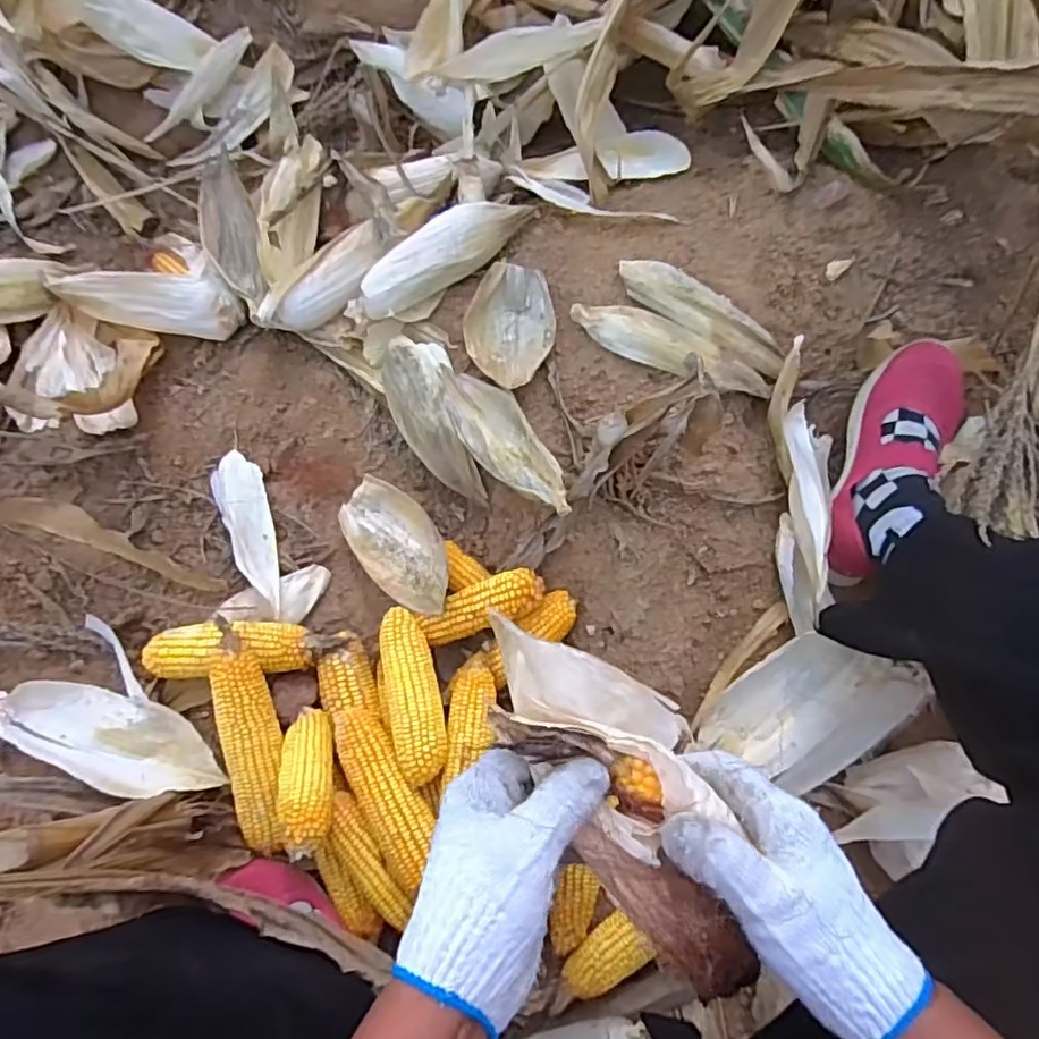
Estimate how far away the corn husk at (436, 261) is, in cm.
79.0
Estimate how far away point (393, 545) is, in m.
0.69
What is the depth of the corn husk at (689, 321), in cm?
72.6
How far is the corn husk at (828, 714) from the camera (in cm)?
62.2
